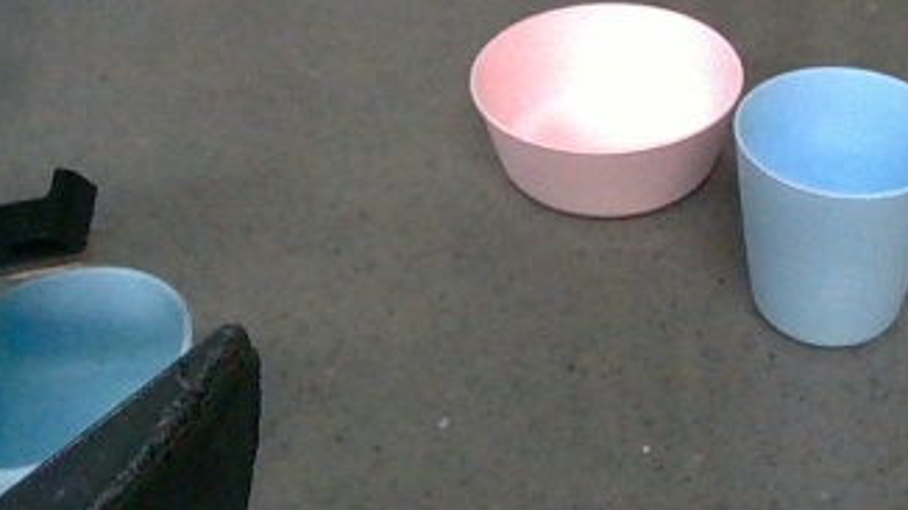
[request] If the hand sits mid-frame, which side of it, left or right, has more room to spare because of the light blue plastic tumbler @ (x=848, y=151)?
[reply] left
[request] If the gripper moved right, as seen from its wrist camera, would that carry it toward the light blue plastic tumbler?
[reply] yes
